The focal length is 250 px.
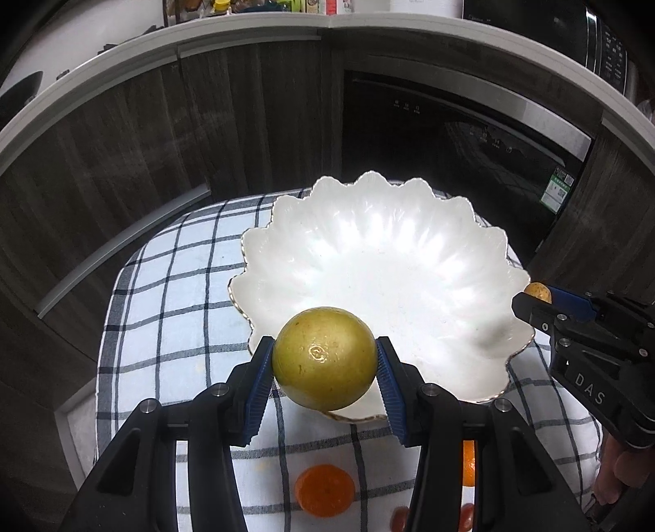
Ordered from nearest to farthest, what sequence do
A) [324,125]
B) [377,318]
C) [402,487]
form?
[402,487] → [377,318] → [324,125]

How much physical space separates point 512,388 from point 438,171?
479 mm

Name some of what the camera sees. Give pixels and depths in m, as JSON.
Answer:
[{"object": "orange mandarin", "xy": [325, 490], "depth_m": 0.127}, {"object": "large yellow-green round fruit", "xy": [324, 359], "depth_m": 0.086}, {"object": "dark check", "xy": [172, 311], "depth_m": 0.250}, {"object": "white scalloped bowl", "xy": [409, 253], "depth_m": 0.296}]

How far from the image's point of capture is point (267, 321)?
0.21 meters

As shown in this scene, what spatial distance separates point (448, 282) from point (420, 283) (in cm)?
3.6

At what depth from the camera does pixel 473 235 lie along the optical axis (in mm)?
256

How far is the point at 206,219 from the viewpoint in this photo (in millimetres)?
351

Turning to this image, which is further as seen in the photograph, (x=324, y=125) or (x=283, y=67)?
(x=324, y=125)

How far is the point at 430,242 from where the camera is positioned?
0.29 metres

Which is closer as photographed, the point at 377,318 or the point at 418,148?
the point at 377,318

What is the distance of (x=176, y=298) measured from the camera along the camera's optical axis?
261mm

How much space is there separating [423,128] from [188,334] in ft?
1.89

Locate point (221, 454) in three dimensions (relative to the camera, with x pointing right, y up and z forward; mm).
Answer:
(-25, -42, 46)

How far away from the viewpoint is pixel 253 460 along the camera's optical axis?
16.4 cm

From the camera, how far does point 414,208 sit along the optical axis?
29.5 centimetres

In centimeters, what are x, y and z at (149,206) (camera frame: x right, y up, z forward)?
(-38.8, 16.1, 44.4)

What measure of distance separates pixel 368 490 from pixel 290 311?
180mm

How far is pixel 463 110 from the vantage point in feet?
1.16
